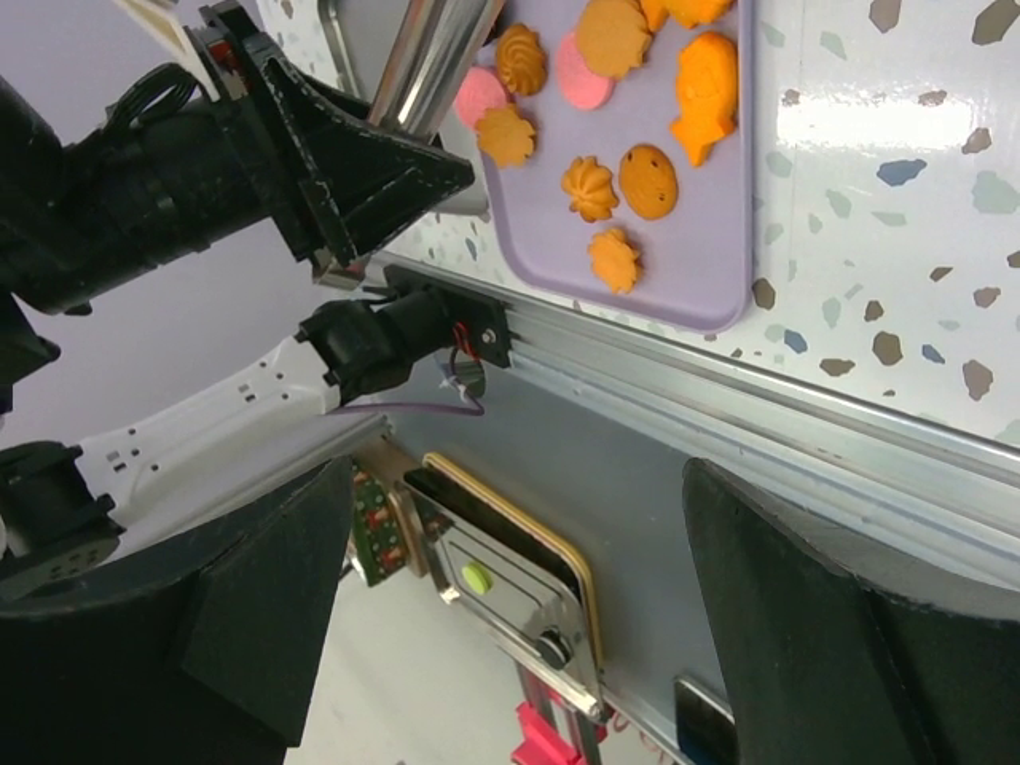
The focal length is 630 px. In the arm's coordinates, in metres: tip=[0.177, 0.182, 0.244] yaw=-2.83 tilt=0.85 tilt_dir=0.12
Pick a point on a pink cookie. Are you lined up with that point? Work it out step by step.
Pink cookie: at (585, 88)
Where the gripper would land, going straight down: (933, 188)
Offset right in the picture: about -0.193 m
Offset up in the picture: about 0.001 m
Picture right, in the arm's axes = (cos(yaw), sin(yaw)) = (cos(-2.83), sin(-2.83)) = (-0.952, -0.307)
Picture up, in the arm's axes = (-sin(yaw), cos(yaw)) = (0.307, -0.952)
Move = offset right * picture right + offset up * picture up = -0.193 * (-0.952, -0.307) + 0.001 * (0.307, -0.952) = (0.184, 0.058) m
Target = tip + move = (0.177, 0.182) + (0.184, 0.058) = (0.361, 0.240) m
Distance to move = sqrt(0.184^2 + 0.058^2) = 0.193 m
Lined up (within 0.02 m)? 0.193 >= 0.02, so no
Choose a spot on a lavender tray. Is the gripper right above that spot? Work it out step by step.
Lavender tray: at (695, 251)
Where the gripper would land, going straight down: (933, 188)
Offset right in the picture: about -0.106 m
Offset up in the picture: about -0.074 m
Picture right, in the arm's axes = (cos(yaw), sin(yaw)) = (cos(-2.83), sin(-2.83)) = (-0.952, -0.307)
Picture up, in the arm's axes = (-sin(yaw), cos(yaw)) = (0.307, -0.952)
Move = offset right * picture right + offset up * picture up = -0.106 * (-0.952, -0.307) + (-0.074) * (0.307, -0.952) = (0.078, 0.103) m
Target = tip + move = (0.177, 0.182) + (0.078, 0.103) = (0.255, 0.285) m
Distance to move = sqrt(0.078^2 + 0.103^2) = 0.129 m
Lined up (within 0.02 m)? 0.129 >= 0.02, so no
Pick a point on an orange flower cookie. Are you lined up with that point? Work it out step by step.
Orange flower cookie: at (521, 70)
Where the gripper would land, going straight down: (933, 188)
Offset right in the picture: about -0.242 m
Offset up in the picture: about 0.002 m
Picture right, in the arm's axes = (cos(yaw), sin(yaw)) = (cos(-2.83), sin(-2.83)) = (-0.952, -0.307)
Picture up, in the arm's axes = (-sin(yaw), cos(yaw)) = (0.307, -0.952)
Move = offset right * picture right + offset up * picture up = -0.242 * (-0.952, -0.307) + 0.002 * (0.307, -0.952) = (0.231, 0.072) m
Target = tip + move = (0.177, 0.182) + (0.231, 0.072) = (0.408, 0.254) m
Distance to move = sqrt(0.231^2 + 0.072^2) = 0.242 m
Lined up (within 0.02 m)? 0.242 >= 0.02, so no
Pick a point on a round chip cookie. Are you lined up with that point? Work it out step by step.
Round chip cookie: at (649, 184)
Where the gripper would land, going straight down: (933, 188)
Offset right in the picture: about -0.139 m
Offset up in the picture: about -0.041 m
Picture right, in the arm's axes = (cos(yaw), sin(yaw)) = (cos(-2.83), sin(-2.83)) = (-0.952, -0.307)
Picture up, in the arm's axes = (-sin(yaw), cos(yaw)) = (0.307, -0.952)
Move = offset right * picture right + offset up * picture up = -0.139 * (-0.952, -0.307) + (-0.041) * (0.307, -0.952) = (0.120, 0.082) m
Target = tip + move = (0.177, 0.182) + (0.120, 0.082) = (0.297, 0.264) m
Distance to move = sqrt(0.120^2 + 0.082^2) = 0.145 m
Lined up (within 0.02 m)? 0.145 >= 0.02, so no
